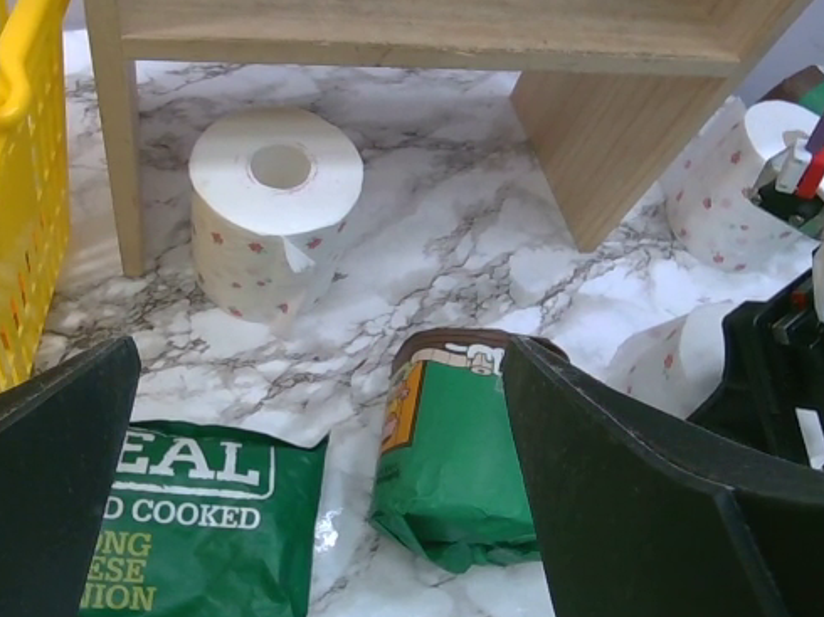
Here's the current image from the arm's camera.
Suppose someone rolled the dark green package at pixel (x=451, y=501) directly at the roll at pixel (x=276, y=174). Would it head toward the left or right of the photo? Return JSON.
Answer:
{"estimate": "left"}
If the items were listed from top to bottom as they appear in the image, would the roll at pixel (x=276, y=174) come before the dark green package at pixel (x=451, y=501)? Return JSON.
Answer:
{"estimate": "yes"}
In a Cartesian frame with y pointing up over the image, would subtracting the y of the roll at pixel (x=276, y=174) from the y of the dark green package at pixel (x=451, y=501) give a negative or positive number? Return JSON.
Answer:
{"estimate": "negative"}
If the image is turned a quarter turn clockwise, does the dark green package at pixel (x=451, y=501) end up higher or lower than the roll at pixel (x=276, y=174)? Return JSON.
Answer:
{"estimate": "lower"}
